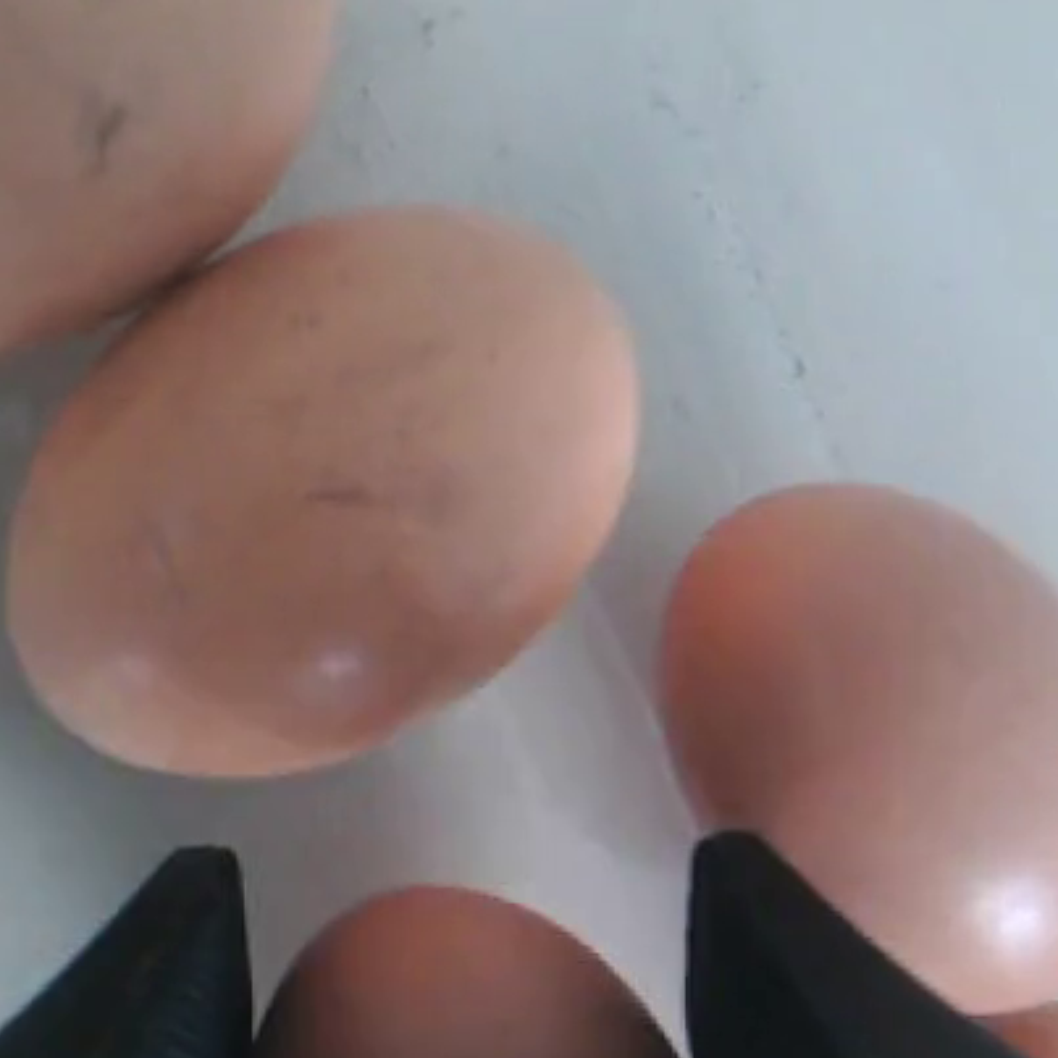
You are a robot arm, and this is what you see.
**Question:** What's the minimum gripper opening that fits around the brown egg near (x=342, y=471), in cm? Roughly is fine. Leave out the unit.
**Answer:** 4

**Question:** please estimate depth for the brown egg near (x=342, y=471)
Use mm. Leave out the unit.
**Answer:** 91

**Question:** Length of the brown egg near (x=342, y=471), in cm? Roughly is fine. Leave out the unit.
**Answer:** 5

